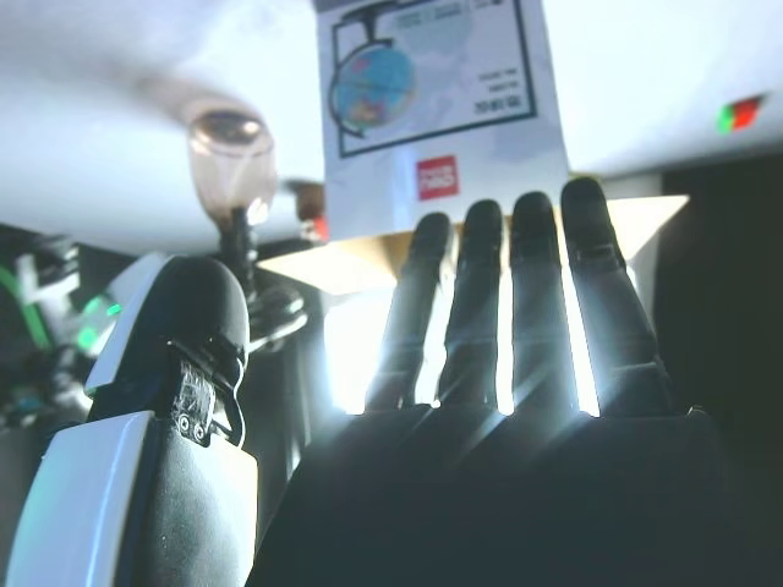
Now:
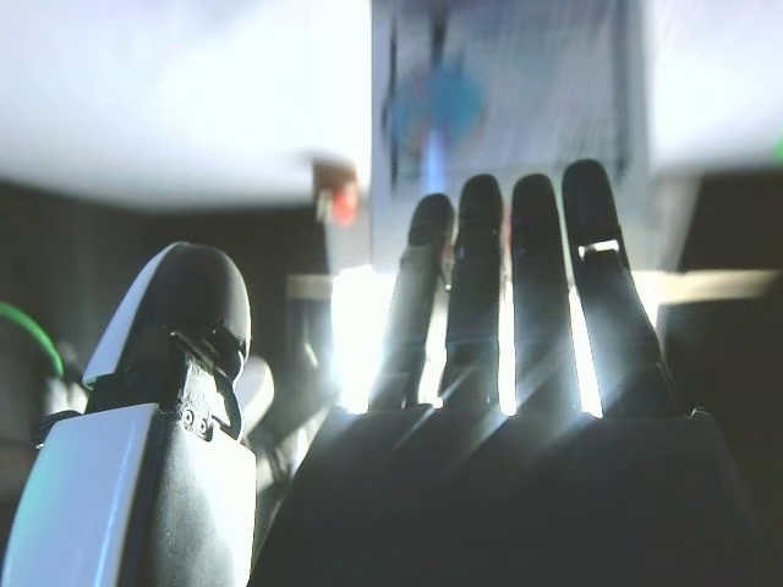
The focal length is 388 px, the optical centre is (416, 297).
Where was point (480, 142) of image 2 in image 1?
[410, 106]
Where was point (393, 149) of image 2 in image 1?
[339, 123]
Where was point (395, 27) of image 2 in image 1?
[336, 30]
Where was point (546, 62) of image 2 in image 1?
[459, 37]
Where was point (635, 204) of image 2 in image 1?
[546, 136]
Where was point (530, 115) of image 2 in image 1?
[450, 79]
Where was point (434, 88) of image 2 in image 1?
[370, 71]
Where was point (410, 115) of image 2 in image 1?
[352, 94]
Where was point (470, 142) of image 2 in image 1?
[402, 107]
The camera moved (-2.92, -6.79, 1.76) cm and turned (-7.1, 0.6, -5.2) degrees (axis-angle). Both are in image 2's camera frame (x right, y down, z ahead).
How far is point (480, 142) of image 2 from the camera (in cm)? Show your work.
In image 1: (410, 106)
Lens distortion: small
Without the rotation = (410, 106) rotated by (7.1, -0.6, 5.2) degrees = (426, 42)
Shift in y = 42 − 142 = -100 px
Pixels from centre = 42 − 297 = -255 px
Depth = (focal length × move down − pixels from centre × move ahead) / shift = (388 × (-6.79) − (-255) × 1.76) / (-100) = (-2634.52 − (-448.8)) / (-100) = -2185.72 / (-100) = 21.9 cm
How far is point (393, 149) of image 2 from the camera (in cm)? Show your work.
In image 1: (339, 123)
Lens distortion: small
Without the rotation = (339, 123) rotated by (7.1, -0.6, 5.2) degrees = (349, 54)
Shift in y = 54 − 149 = -95 px
Pixels from centre = 54 − 297 = -243 px
Depth = (focal length × move down − pixels from centre × move ahead) / shift = (388 × (-6.79) − (-243) × 1.76) / (-95) = (-2634.52 − (-427.68)) / (-95) = -2206.84 / (-95) = 23.2 cm
